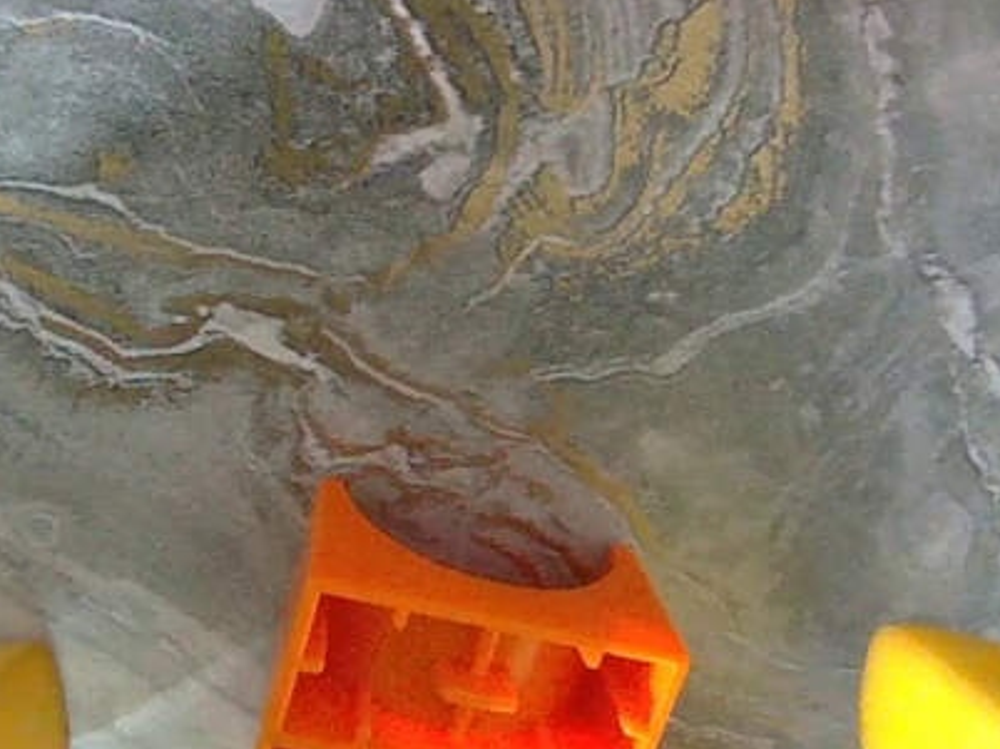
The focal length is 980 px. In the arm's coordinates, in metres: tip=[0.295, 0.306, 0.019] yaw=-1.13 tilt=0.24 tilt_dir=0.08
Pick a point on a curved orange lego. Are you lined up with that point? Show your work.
Curved orange lego: at (463, 725)
Spot straight below the gripper: (464, 682)
Error right in the image: about -0.001 m
Error up in the image: about 0.002 m
Image right, in the arm's axes = (cos(yaw), sin(yaw)) = (cos(-1.13), sin(-1.13)) = (0.427, -0.904)
Image up, in the arm's axes = (-sin(yaw), cos(yaw)) = (0.904, 0.427)
Move = error right * image right + error up * image up = -0.001 * (0.427, -0.904) + 0.002 * (0.904, 0.427) = (0.001, 0.002) m
Target = tip + move = (0.295, 0.306) + (0.001, 0.002) = (0.296, 0.308) m
Distance to move = sqrt(0.001^2 + 0.002^2) = 0.002 m
Lined up (within 0.02 m)? 0.002 < 0.02, so yes
